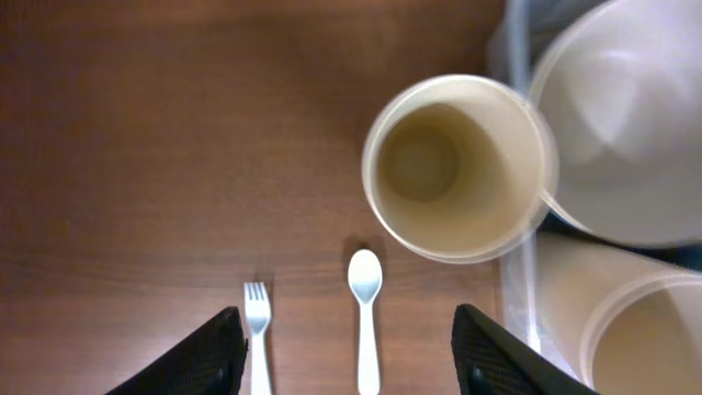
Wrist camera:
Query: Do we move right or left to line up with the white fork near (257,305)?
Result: Left.
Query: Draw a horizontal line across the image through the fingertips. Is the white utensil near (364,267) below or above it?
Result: Above.
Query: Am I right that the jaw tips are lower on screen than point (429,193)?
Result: Yes.
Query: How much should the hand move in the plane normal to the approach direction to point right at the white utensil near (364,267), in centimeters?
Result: Right by 1.3 centimeters and down by 14.2 centimeters.
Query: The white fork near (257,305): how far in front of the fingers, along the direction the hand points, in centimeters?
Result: Approx. 21.1 centimeters.
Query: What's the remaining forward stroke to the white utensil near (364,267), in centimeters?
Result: Approx. 21.4 centimeters.
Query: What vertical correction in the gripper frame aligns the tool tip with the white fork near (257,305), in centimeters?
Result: Down by 19.0 centimeters.
